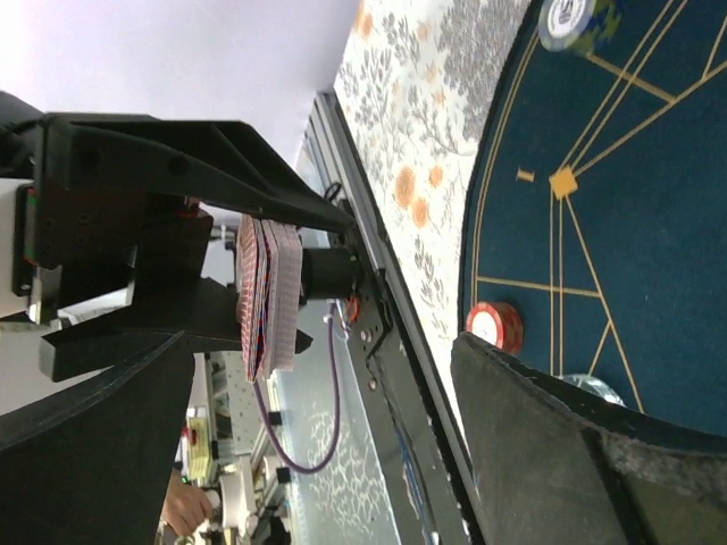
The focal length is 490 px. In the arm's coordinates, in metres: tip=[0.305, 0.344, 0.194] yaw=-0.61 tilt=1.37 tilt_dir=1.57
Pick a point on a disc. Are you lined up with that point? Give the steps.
Disc: at (578, 25)
Spot straight below the gripper: (723, 326)
Gap right in the picture ≈ -0.048 m
Gap up in the picture ≈ 0.157 m
Picture right, in the arm's axes = (cos(yaw), sin(yaw)) = (cos(-0.61), sin(-0.61)) = (0.820, -0.573)
Picture up, in the arm's axes = (-sin(yaw), cos(yaw)) = (0.573, 0.820)
Move = gap right × picture right + gap up × picture up = -0.048 × (0.820, -0.573) + 0.157 × (0.573, 0.820) = (0.051, 0.156) m
Goal = tip + move = (0.305, 0.344) + (0.051, 0.156) = (0.356, 0.500) m
Length of the move = √(0.051² + 0.156²) = 0.164 m
Lined up (within 0.02 m)? 0.164 ≥ 0.02, so no
